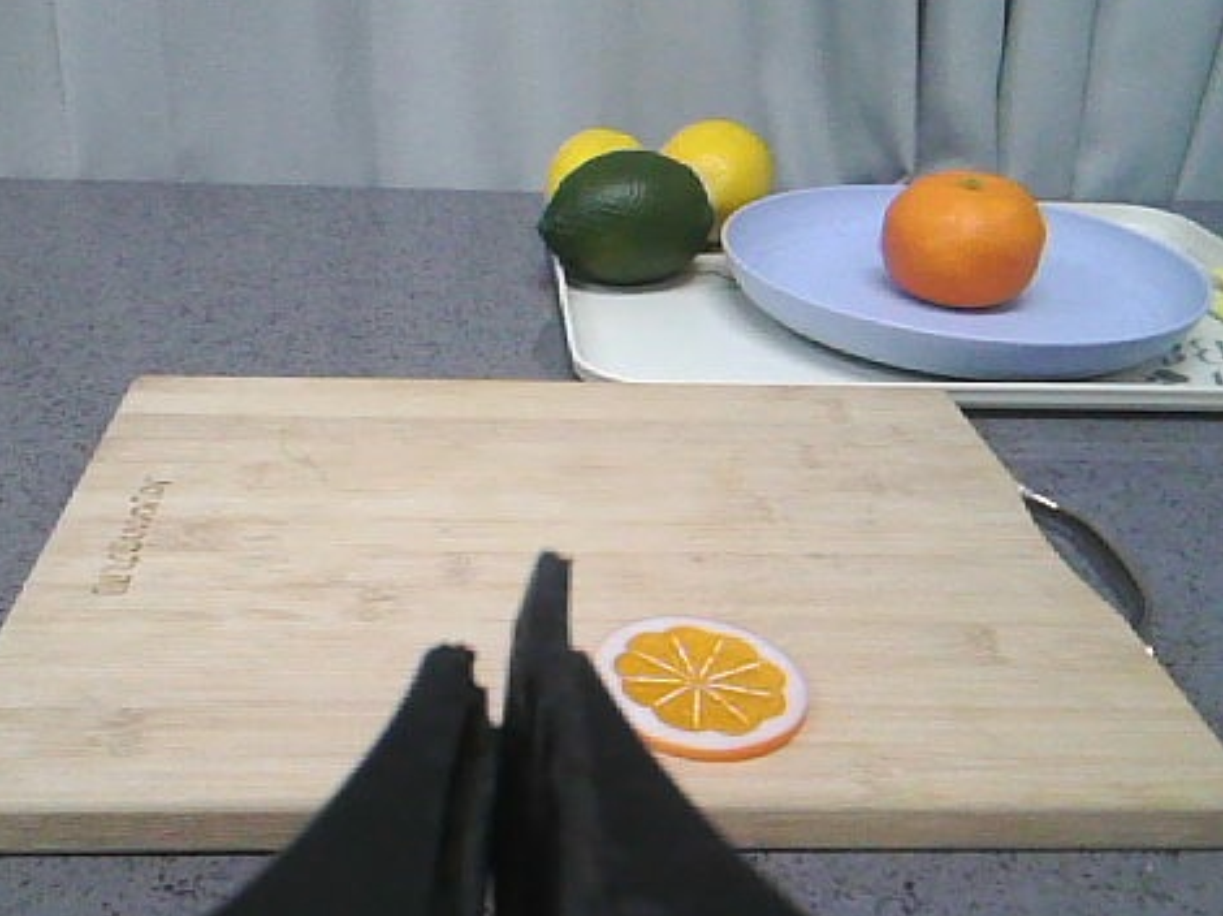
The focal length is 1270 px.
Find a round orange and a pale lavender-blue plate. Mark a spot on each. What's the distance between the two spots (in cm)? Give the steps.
Round orange: at (966, 232), depth ≈ 59.9 cm
Pale lavender-blue plate: at (1117, 297), depth ≈ 63.5 cm
Offset across the image ≈ 9.1 cm
Depth offset = 63.5 − 59.9 = 3.6 cm
Straight-line distance = √(offset across the image² + depth offset²) = √(9.1² + 3.6²) = 9.8 cm
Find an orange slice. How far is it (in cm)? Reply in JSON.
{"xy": [701, 688], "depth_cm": 34.3}
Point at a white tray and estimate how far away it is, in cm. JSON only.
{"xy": [693, 326], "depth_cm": 62.0}
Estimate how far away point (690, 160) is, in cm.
69.2
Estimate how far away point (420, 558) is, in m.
0.403
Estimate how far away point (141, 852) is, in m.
0.312
